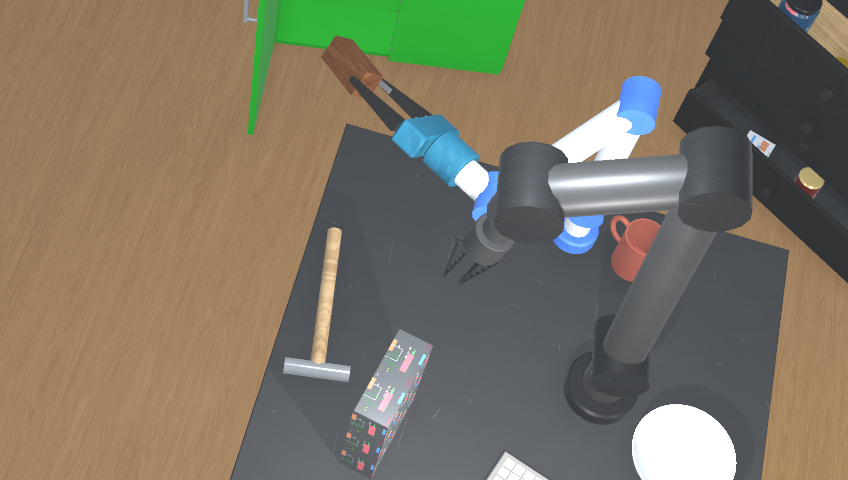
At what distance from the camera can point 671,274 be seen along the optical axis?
6.821 ft

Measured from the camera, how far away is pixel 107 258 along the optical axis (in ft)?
11.146

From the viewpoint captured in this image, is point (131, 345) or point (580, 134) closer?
point (580, 134)

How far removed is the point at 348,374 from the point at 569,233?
0.493 m

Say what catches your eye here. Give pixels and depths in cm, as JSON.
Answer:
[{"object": "mug", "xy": [631, 245], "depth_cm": 267.0}, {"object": "hammer", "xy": [322, 321], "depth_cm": 247.5}]

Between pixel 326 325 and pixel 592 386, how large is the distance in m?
0.460

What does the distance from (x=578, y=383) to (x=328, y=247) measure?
1.619ft

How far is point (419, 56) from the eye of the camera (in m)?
3.779

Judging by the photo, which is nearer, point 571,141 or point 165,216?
point 571,141

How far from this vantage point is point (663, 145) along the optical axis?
3804 mm

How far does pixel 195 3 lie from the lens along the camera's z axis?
380.2 centimetres

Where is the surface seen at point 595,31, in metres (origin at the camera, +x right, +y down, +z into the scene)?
(0.466, -0.567, 3.960)

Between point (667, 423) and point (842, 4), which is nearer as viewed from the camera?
point (667, 423)

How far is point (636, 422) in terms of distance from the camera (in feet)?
8.197

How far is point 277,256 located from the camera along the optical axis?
3468 millimetres

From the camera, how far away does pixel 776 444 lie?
134.71 inches

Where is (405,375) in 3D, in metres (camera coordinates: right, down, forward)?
(-0.028, 0.208, 2.236)

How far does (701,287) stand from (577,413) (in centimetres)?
36.5
